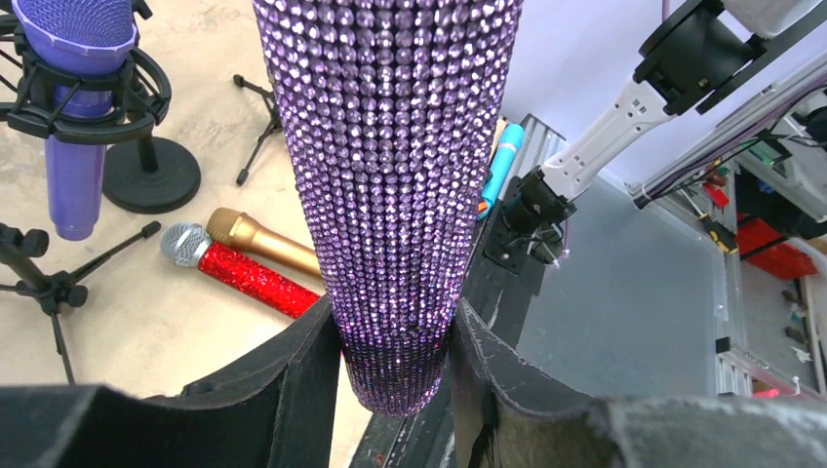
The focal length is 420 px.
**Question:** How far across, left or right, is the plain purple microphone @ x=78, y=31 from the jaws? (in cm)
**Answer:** Left by 16.3cm.

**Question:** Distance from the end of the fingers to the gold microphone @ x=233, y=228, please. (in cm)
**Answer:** 40.7cm.

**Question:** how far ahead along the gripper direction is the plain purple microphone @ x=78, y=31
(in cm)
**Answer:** 13.5cm.

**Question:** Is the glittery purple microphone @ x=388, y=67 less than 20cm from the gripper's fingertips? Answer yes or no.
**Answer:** Yes.

